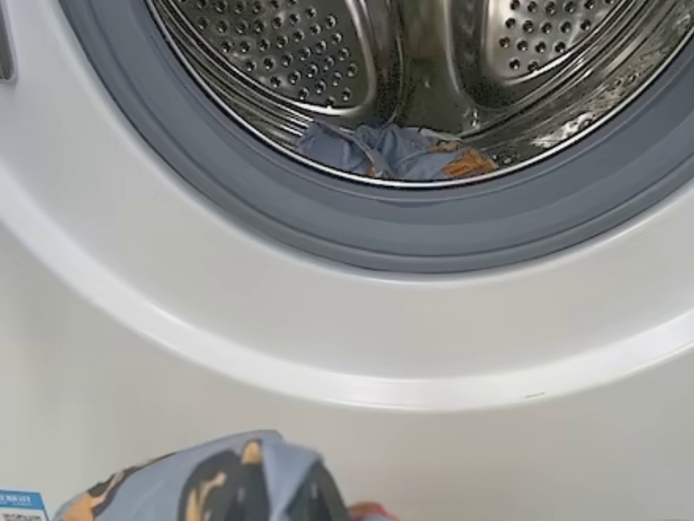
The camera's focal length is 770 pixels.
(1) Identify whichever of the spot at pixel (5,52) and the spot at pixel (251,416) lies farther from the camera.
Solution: spot at pixel (251,416)
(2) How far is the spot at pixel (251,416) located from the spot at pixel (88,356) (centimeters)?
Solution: 9.1
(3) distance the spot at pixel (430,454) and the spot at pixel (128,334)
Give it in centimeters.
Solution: 17.8
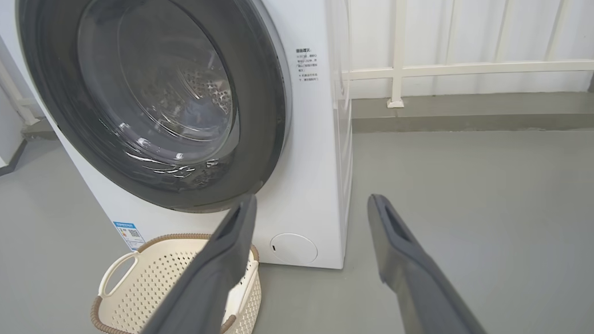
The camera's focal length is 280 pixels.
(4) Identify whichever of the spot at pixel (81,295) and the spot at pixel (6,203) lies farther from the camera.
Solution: spot at pixel (6,203)
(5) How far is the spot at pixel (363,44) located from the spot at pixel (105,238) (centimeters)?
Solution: 109.9
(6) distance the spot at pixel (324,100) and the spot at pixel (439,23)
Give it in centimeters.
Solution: 89.6
